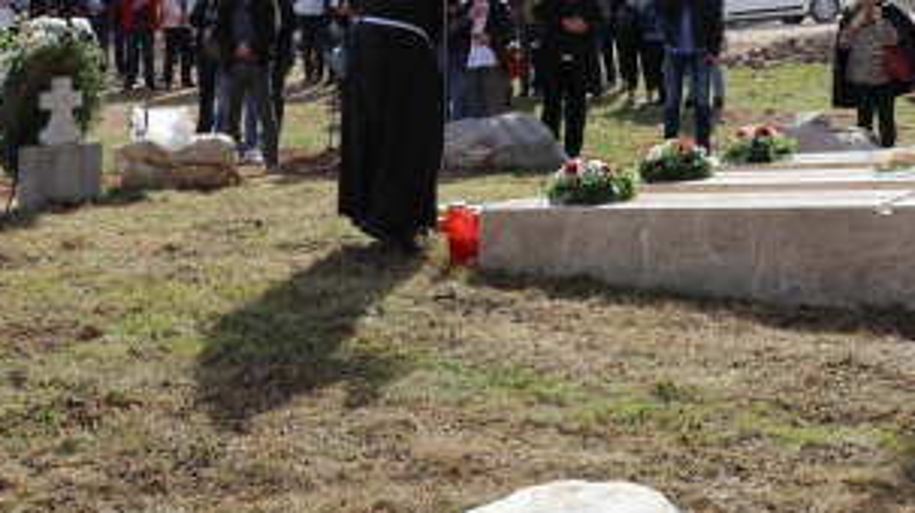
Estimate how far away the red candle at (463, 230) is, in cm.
806.2
